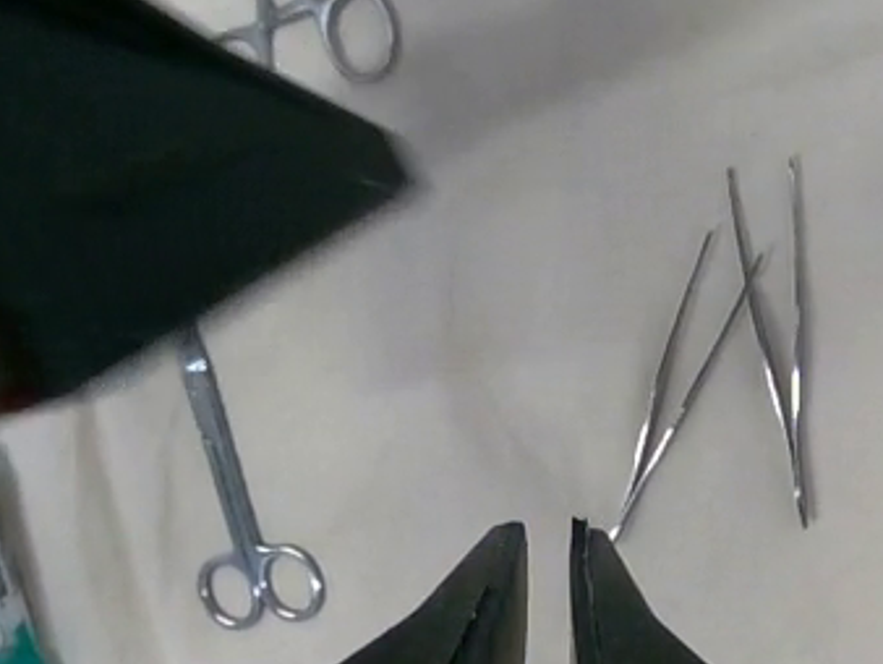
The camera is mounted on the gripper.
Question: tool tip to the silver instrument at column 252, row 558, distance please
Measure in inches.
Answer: 9.9 in.

